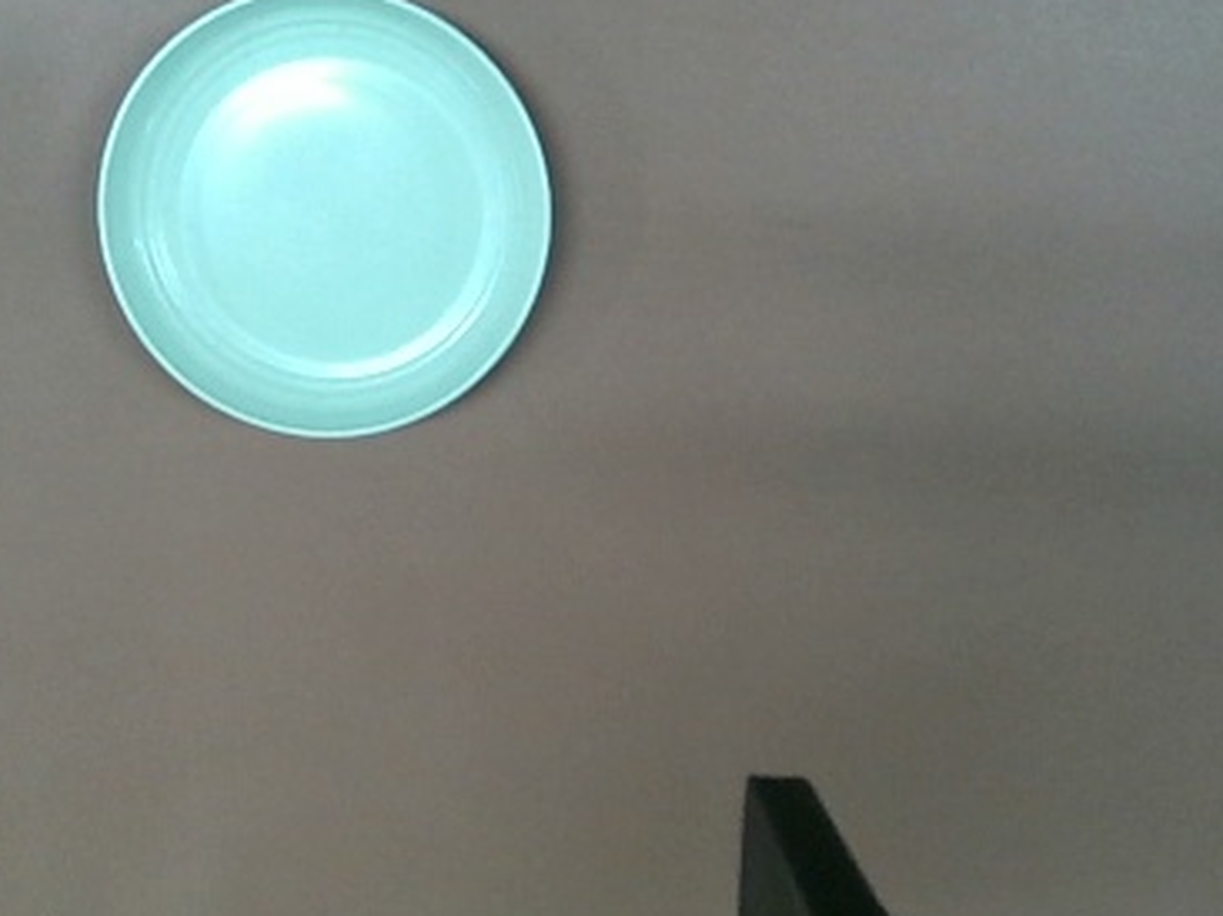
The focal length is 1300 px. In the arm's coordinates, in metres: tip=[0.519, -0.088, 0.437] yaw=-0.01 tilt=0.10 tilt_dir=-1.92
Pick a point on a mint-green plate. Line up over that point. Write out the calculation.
Mint-green plate: at (325, 212)
Where the gripper would land: (454, 319)
Error right in the image ≈ -0.056 m
Error up in the image ≈ 0.049 m
Image right, in the arm's axes = (cos(yaw), sin(yaw)) = (cos(-0.01), sin(-0.01)) = (1.000, -0.010)
Image up, in the arm's axes = (-sin(yaw), cos(yaw)) = (0.010, 1.000)
Move = error right × image right + error up × image up = -0.056 × (1.000, -0.010) + 0.049 × (0.010, 1.000) = (-0.056, 0.050) m
Goal = tip + move = (0.519, -0.088) + (-0.056, 0.050) = (0.463, -0.038) m
Length of the move = √((-0.056)² + 0.050²) = 0.075 m
Lined up before moving (within 0.02 m)? 0.075 ≥ 0.02, so no
